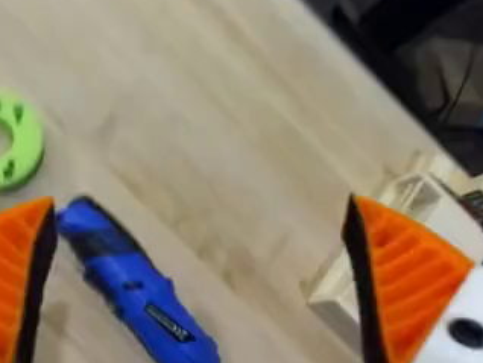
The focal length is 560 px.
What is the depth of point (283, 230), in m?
0.571
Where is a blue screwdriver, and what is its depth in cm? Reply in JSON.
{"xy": [123, 274], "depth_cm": 46.7}
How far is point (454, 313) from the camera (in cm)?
12.2
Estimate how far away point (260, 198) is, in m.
0.571
